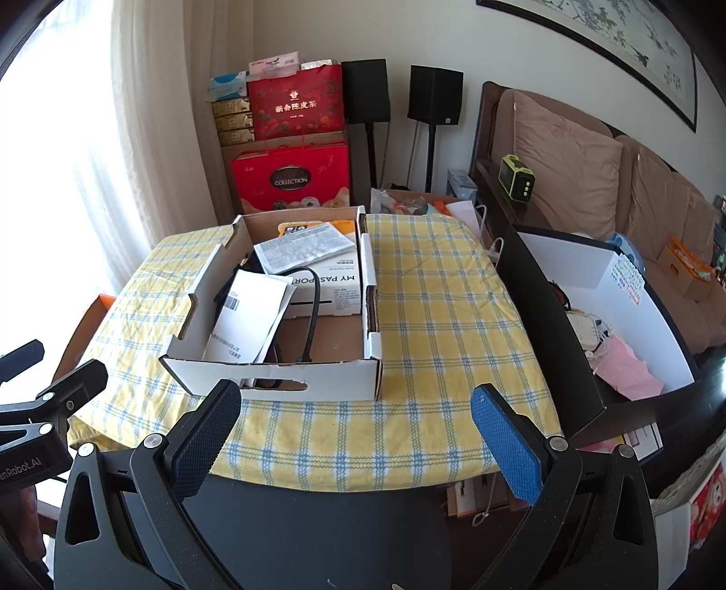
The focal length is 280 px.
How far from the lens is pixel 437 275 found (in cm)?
35.4

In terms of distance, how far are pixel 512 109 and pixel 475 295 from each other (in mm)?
887

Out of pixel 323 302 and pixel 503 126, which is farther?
pixel 503 126

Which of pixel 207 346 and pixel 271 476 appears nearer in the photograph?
pixel 271 476

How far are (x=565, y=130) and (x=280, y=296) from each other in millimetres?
1113

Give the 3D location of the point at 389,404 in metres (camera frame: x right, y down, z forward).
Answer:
(0.028, 0.087, 0.226)

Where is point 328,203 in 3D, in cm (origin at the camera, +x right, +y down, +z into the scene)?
(-8.2, -28.3, 77.1)

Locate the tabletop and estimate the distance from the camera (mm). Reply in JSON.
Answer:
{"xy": [436, 318], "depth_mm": 299}

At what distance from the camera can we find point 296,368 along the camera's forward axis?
18.7 centimetres

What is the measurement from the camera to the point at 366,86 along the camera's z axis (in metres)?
0.660

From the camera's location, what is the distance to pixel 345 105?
2.317ft

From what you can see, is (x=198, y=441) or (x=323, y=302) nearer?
(x=198, y=441)

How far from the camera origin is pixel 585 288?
44.3cm

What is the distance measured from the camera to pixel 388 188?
1088 millimetres

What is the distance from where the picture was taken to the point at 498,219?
2.175ft

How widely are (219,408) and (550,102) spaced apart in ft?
4.148

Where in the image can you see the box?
[291,386]

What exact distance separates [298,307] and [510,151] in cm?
95.7

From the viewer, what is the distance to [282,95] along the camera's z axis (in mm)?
615
